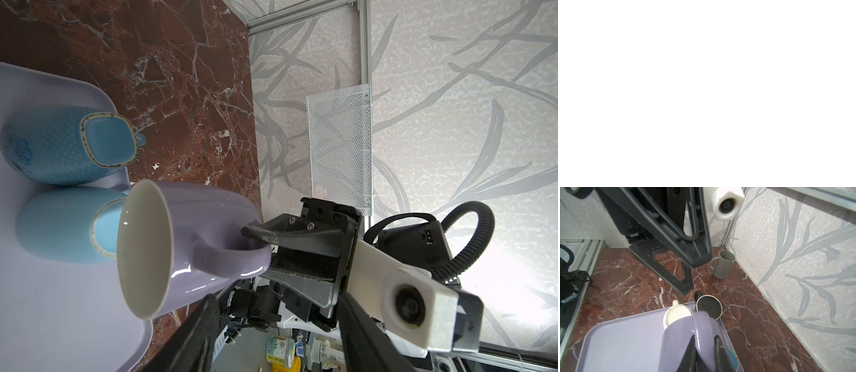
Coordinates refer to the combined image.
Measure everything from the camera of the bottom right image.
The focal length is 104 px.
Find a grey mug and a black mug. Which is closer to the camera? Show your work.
Grey mug: at (723, 263), depth ≈ 47.0 cm
Black mug: at (708, 307), depth ≈ 30.6 cm
Compare the depths: 30.6 < 47.0
Closer: black mug
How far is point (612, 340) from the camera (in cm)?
28.3
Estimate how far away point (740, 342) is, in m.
0.358
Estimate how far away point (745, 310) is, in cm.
44.9
